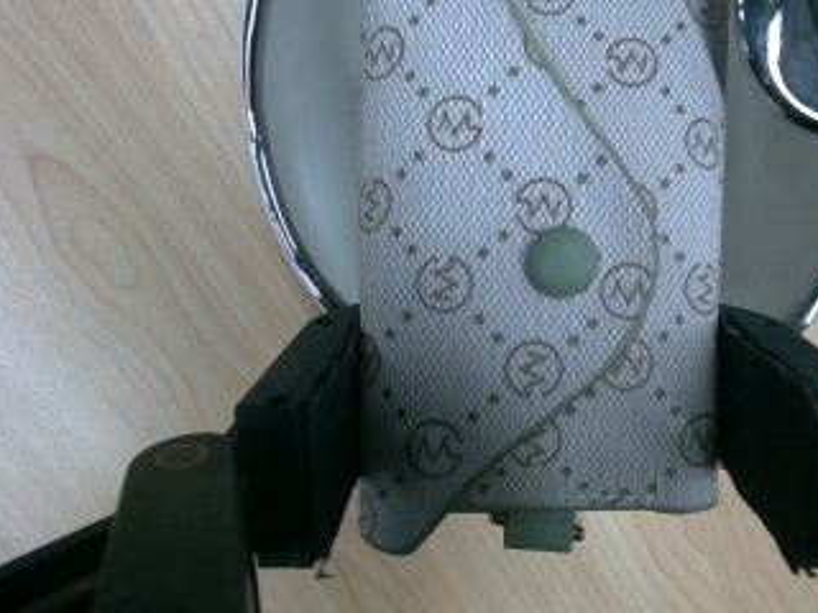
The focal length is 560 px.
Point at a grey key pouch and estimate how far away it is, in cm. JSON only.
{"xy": [540, 256], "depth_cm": 8.1}
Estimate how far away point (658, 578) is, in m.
0.252
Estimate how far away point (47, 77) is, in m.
0.159
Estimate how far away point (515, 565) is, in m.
0.230
